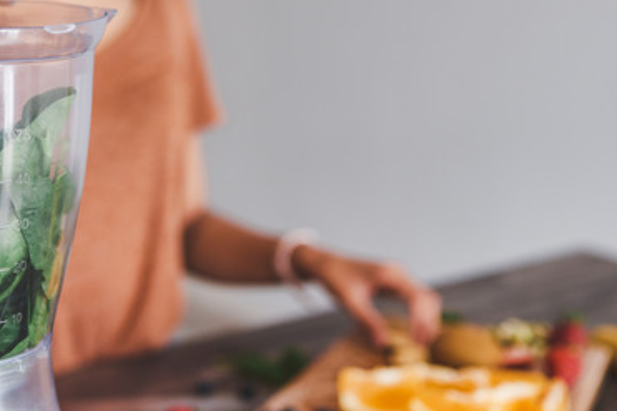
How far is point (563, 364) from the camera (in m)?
1.008
